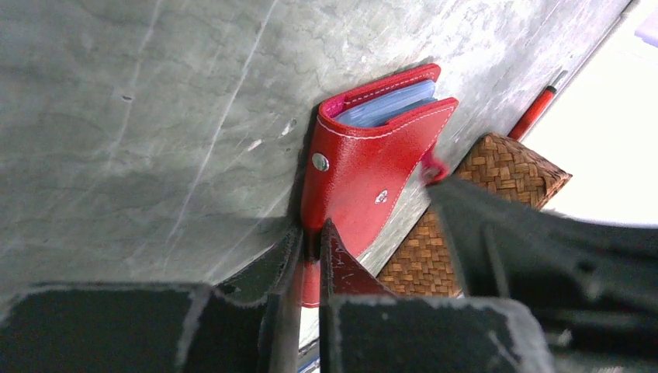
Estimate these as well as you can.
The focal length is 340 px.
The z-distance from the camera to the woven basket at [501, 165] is 31.7 cm.
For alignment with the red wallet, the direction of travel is right.
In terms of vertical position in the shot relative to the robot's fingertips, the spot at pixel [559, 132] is further up.
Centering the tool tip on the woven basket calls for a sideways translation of 17.0 cm right.
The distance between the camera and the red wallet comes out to 12.2 cm.
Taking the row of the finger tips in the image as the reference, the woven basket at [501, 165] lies above it.
